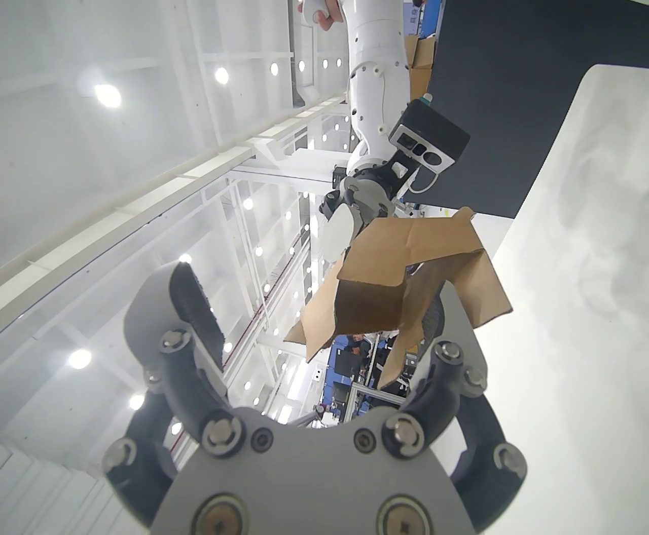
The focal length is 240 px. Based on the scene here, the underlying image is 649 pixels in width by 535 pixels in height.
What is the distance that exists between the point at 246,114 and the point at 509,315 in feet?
33.773

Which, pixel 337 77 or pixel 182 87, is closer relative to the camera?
pixel 182 87

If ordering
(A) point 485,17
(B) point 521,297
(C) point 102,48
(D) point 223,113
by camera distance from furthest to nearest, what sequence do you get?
(D) point 223,113 → (C) point 102,48 → (A) point 485,17 → (B) point 521,297

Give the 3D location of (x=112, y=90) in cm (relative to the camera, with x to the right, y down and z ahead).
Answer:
(-493.6, -435.3, 539.4)

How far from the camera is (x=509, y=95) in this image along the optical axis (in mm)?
727

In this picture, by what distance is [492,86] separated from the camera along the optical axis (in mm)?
727

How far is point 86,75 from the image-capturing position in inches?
190.51

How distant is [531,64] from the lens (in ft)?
2.152

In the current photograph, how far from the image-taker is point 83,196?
5400 mm

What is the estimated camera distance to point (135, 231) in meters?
5.297

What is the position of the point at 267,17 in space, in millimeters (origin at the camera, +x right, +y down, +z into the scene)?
(-1763, -9007, 8019)

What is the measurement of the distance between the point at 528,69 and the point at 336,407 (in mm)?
3800

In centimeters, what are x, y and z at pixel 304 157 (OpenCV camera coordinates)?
(-39.4, -377.3, 798.8)

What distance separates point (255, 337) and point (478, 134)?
35.893 ft

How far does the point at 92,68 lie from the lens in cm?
488.5

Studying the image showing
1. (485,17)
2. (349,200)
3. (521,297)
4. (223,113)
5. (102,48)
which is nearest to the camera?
(349,200)

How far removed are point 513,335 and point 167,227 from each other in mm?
8208

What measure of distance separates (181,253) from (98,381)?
4.250 metres

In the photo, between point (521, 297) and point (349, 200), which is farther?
point (521, 297)

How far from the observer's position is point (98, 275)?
597.7 cm

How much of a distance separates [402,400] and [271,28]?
1200.4 centimetres

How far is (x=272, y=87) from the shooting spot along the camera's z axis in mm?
9087

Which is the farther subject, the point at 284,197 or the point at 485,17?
the point at 284,197
